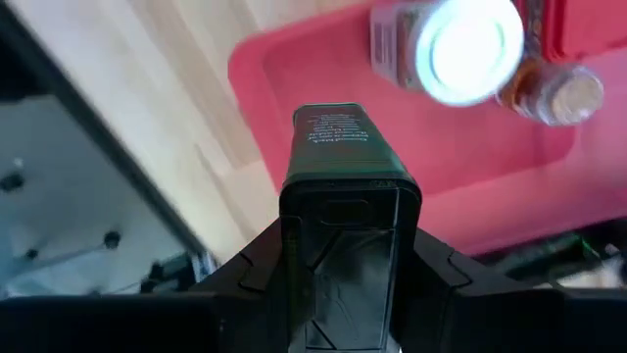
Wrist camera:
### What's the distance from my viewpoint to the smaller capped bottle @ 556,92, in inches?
about 7.0 in

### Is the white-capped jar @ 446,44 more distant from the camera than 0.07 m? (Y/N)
Y

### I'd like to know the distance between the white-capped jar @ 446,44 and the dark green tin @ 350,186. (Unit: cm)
about 9.1 cm

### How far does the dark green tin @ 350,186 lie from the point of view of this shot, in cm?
about 6.8 cm

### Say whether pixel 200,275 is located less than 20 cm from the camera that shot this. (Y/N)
N

